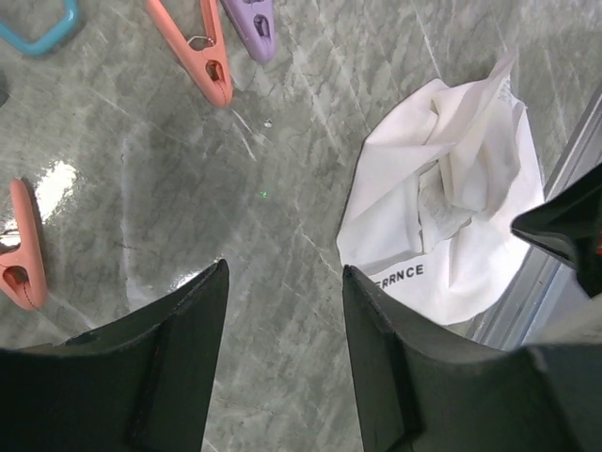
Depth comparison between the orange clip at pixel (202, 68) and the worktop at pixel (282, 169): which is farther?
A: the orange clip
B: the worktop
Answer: B
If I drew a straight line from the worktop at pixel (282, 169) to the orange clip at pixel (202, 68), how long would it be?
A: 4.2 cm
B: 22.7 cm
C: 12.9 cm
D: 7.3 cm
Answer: D
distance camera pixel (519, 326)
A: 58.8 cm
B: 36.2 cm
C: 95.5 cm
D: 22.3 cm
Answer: B
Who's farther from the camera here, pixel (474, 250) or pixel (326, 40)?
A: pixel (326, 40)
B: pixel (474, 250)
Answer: B
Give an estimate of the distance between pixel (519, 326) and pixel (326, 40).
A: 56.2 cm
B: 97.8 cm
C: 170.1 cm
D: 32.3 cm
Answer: D
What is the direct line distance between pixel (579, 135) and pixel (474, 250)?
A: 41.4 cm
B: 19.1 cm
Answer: B
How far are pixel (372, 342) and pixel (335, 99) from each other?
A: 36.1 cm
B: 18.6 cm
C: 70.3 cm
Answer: B
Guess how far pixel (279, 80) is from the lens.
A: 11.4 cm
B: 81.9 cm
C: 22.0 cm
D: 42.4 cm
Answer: C
